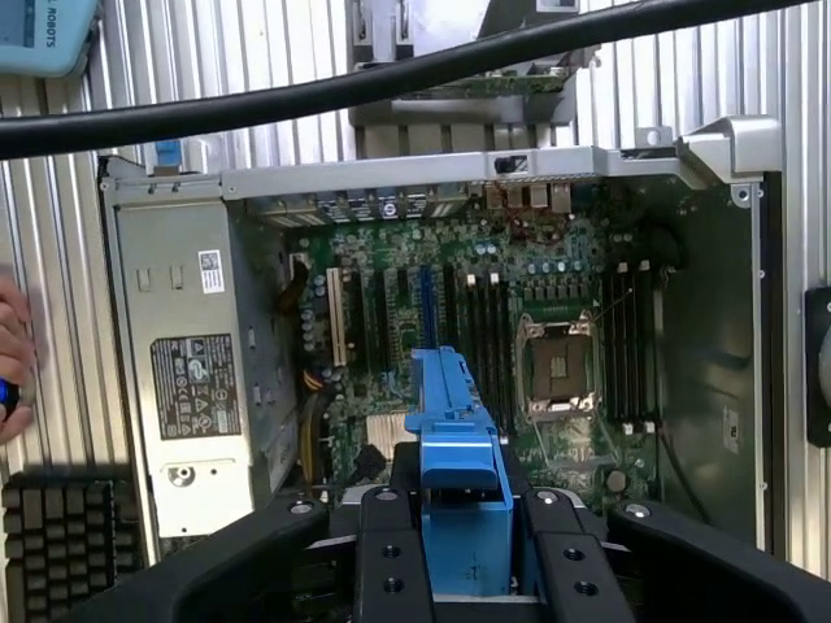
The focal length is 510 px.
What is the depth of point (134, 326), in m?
0.312
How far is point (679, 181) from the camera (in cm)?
33.3
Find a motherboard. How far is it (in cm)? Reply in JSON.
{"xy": [535, 279], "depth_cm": 46.6}
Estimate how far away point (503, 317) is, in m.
0.466
